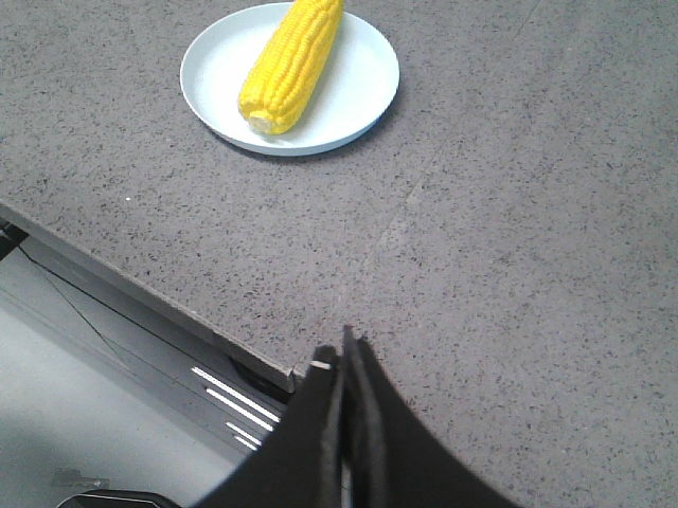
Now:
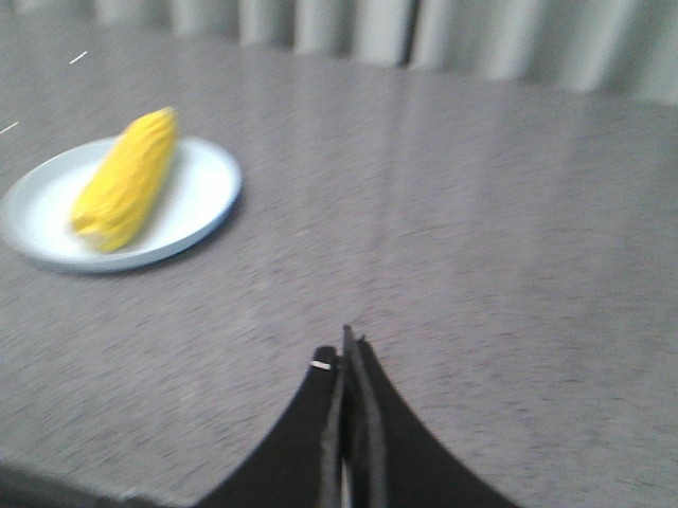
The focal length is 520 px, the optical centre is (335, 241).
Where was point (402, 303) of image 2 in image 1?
[550, 246]
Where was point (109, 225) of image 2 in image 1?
[280, 113]
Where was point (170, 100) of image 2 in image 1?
out of view
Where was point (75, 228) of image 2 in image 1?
[249, 108]
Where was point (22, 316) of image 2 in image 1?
[200, 187]
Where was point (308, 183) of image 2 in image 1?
[471, 87]
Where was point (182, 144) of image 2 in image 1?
[344, 21]
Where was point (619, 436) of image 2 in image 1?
out of view
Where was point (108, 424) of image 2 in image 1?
[274, 306]
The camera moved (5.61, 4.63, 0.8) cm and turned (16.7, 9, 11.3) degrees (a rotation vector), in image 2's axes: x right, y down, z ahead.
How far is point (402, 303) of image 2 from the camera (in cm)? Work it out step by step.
Same point in image 1: (550, 246)
Lens distortion: small
Corrected for the turn = (550, 246) rotated by (-16.7, -9, -11.3) degrees = (477, 363)
Disparity in x = 477 - 402 = 75 px
Pixels from centre = 477 - 335 = 142 px
Depth = (focal length × move right - pixels from centre × move ahead) / disparity = (520 × 5.61 - 142 × 0.8) / 75 = (2917.2 - 113.6) / 75 = 2803.6 / 75 = 37.4 cm
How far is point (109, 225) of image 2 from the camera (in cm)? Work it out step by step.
Same point in image 1: (280, 113)
Lens distortion: small
Corrected for the turn = (280, 113) rotated by (-16.7, -9, -11.3) degrees = (188, 286)
Disparity in x = 188 - 109 = 79 px
Pixels from centre = 188 - 335 = -147 px
Depth = (focal length × move right - pixels from centre × move ahead) / disparity = (520 × 5.61 - (-147) × 0.8) / 79 = (2917.2 - (-117.6)) / 79 = 3034.8 / 79 = 38.4 cm
